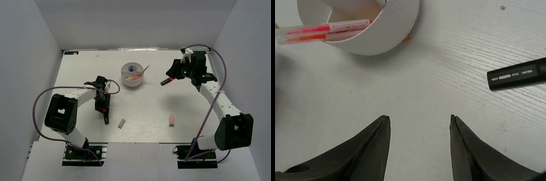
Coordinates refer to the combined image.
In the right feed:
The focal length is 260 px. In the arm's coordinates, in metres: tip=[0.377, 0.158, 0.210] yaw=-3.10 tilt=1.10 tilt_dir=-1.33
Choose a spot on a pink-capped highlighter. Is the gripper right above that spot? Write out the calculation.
Pink-capped highlighter: pixel (536, 71)
Where the gripper would land: (482, 131)
Offset right in the picture ≈ 0.068 m
Offset up in the picture ≈ 0.067 m
Picture right, in the arm's axes = (cos(yaw), sin(yaw)) = (cos(-3.10), sin(-3.10)) = (-0.999, -0.042)
Picture up, in the arm's axes = (-sin(yaw), cos(yaw)) = (0.042, -0.999)
Move = offset right × picture right + offset up × picture up = 0.068 × (-0.999, -0.042) + 0.067 × (0.042, -0.999) = (-0.065, -0.070) m
Target = tip + move = (0.377, 0.158) + (-0.065, -0.070) = (0.312, 0.088) m
Distance to move = √((-0.065)² + (-0.070)²) = 0.096 m
Lined up (within 0.02 m)? 0.096 ≥ 0.02, so no
